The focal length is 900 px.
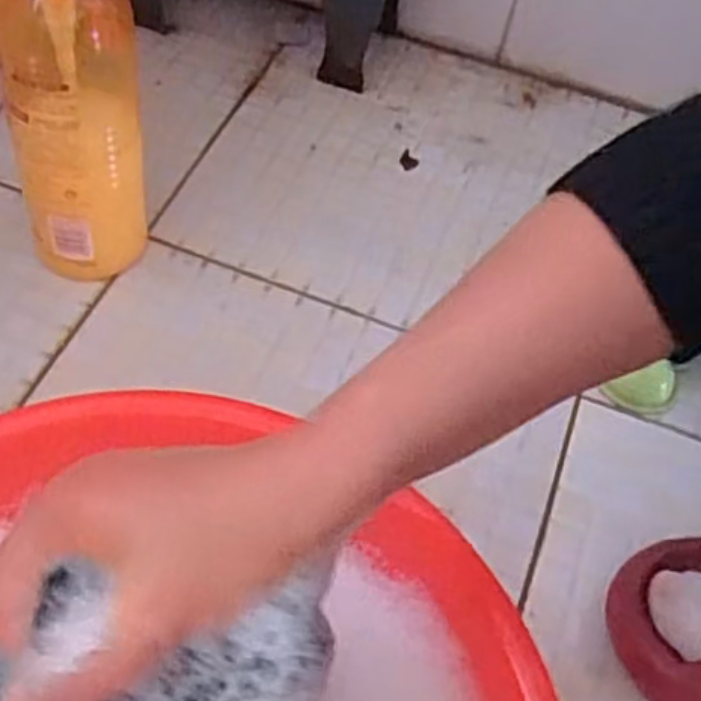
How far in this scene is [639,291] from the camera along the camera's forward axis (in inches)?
11.53

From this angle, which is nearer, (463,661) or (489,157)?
(463,661)

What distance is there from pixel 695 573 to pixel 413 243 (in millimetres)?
297

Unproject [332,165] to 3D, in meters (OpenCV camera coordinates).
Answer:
(-0.015, -0.145, 0.710)

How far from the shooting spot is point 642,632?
0.484 m

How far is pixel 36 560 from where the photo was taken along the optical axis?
27.0 cm

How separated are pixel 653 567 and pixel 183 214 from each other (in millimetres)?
388

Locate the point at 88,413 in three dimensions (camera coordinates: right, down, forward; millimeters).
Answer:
(-126, 30, 422)

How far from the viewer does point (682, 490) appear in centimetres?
57.9

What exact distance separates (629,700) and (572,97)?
51.0 cm

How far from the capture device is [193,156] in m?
0.688

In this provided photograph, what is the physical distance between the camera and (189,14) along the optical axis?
805mm

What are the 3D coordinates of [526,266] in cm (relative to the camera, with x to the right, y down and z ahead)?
(5.7, -2.8, 30.4)

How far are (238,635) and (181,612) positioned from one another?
0.068ft

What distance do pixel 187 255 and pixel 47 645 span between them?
1.357 feet

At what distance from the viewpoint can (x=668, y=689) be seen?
0.471 m

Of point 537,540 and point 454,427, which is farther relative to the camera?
point 537,540

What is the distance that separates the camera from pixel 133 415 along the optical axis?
426mm

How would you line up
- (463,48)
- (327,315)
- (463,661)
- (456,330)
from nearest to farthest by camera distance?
(456,330) < (463,661) < (327,315) < (463,48)

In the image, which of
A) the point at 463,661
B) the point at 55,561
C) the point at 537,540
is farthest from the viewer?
the point at 537,540

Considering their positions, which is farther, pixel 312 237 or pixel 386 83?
pixel 386 83

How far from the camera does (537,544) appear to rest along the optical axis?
1.785 feet

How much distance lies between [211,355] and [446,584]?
0.808ft
